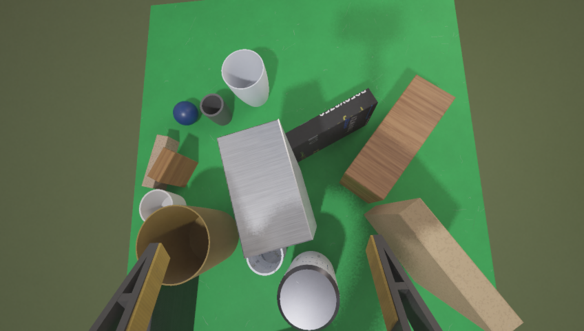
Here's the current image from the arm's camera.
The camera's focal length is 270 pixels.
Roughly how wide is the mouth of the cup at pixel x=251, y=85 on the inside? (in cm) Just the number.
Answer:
6
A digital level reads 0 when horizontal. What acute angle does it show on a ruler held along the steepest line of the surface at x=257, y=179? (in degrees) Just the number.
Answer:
0
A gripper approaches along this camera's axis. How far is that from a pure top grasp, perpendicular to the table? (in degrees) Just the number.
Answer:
12
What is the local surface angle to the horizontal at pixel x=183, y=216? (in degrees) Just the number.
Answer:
88
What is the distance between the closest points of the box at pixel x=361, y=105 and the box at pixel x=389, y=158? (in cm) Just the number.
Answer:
2
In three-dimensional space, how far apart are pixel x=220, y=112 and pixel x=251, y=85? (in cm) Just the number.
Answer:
8
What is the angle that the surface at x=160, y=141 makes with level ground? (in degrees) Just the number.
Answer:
0
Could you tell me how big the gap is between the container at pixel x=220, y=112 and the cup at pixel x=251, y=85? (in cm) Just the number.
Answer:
2
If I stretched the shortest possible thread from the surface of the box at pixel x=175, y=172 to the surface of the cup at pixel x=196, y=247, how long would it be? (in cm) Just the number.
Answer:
5
